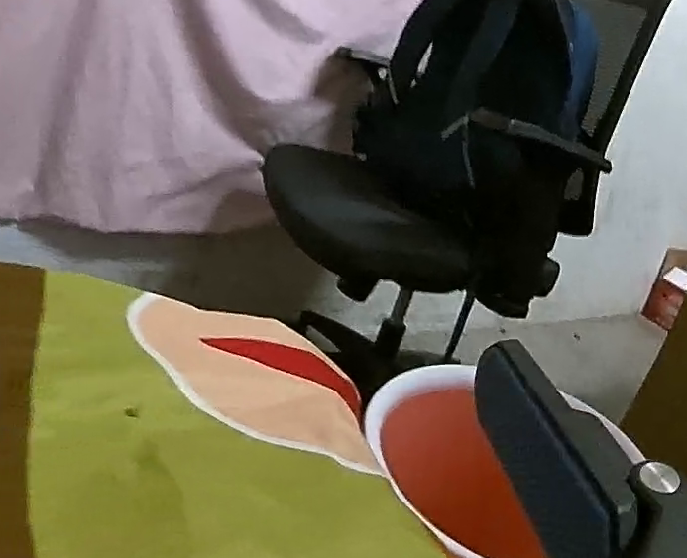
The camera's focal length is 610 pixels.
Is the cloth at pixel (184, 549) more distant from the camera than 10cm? yes
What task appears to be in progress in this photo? Unclear; no object is visibly being handled
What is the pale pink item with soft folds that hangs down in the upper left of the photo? It is a piece of hanging fabric, such as a sheet or a cover.
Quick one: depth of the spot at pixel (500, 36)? ~78.8cm
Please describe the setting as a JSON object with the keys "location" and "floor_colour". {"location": "indoor room", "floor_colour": "grey"}
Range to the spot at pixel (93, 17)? ~93.4cm
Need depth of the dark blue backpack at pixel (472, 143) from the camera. ~83.4cm
